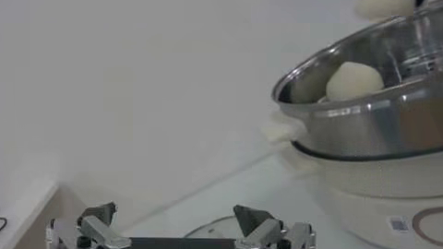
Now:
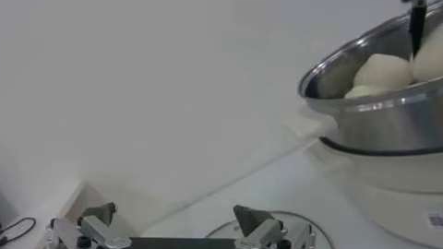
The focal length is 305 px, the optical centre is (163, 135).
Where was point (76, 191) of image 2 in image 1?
[50, 191]
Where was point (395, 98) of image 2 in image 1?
[362, 103]
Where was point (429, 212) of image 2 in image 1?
[391, 216]
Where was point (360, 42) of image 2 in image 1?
[332, 51]
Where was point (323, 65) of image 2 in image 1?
[297, 72]
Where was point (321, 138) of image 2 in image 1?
[292, 142]
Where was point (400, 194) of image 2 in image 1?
[365, 198]
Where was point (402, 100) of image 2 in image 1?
[369, 105]
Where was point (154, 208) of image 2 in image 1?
[131, 210]
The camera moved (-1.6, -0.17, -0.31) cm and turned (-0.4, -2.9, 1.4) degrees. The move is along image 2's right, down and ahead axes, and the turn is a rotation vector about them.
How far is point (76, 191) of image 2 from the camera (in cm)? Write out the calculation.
Same point in image 1: (50, 191)
Lens distortion: small
Corrected for the turn = (50, 191) rotated by (0.4, 2.9, -1.4) degrees = (69, 190)
Shift in x = 69 - 76 = -7 px, too small to triangulate
Depth by eye ≈ 74.9 cm
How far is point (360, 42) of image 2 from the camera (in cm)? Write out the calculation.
Same point in image 1: (332, 51)
Lens distortion: small
Corrected for the turn = (332, 51) rotated by (0.4, 2.9, -1.4) degrees = (351, 42)
Shift in x = 351 - 360 = -9 px, too small to triangulate
Depth by eye ≈ 48.1 cm
